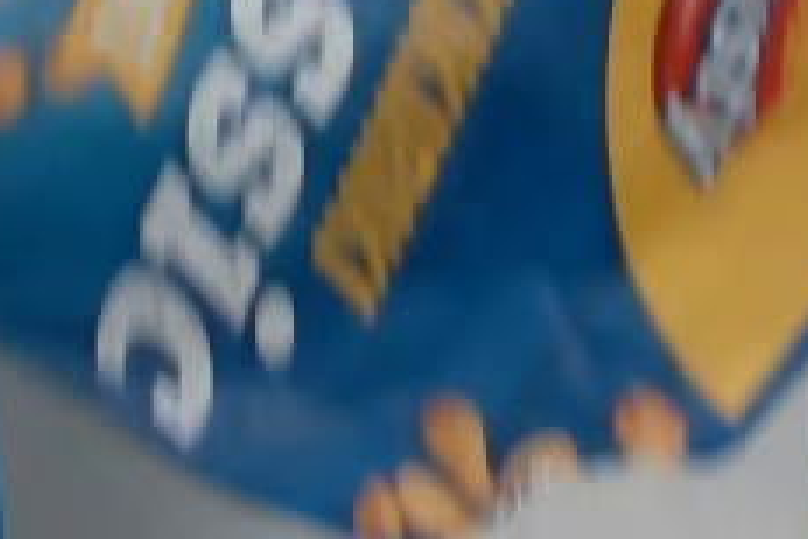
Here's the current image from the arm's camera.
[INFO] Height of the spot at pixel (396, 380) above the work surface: 1.1 in
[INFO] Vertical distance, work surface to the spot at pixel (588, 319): 1.2 in
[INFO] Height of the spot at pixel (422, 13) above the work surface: 0.7 in
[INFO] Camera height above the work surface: 11.8 in
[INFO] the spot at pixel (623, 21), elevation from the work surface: 0.9 in
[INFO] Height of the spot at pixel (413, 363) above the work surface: 1.1 in
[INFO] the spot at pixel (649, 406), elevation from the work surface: 1.3 in
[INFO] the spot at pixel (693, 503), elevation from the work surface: 0.0 in
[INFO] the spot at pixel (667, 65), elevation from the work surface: 1.0 in
